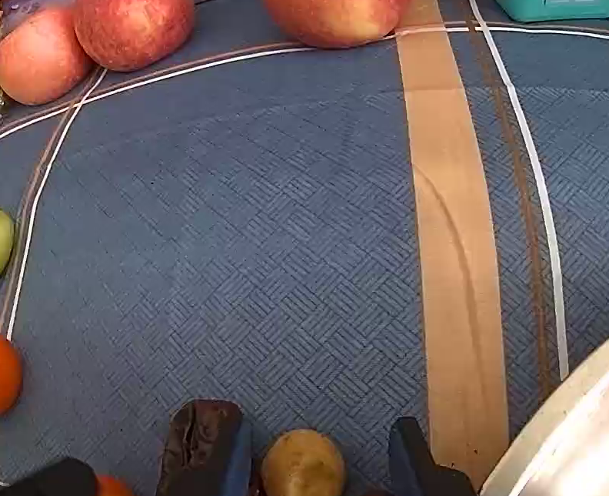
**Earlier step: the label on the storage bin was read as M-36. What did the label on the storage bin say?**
It said M-36.

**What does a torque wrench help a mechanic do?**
It helps a mechanic tighten a bolt to a set torque.

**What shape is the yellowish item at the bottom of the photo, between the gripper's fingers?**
Roughly round

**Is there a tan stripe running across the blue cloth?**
Yes, there is.

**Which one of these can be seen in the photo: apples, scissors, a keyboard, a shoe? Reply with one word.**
Apples

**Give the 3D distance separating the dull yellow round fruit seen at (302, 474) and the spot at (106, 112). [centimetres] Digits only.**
22.9

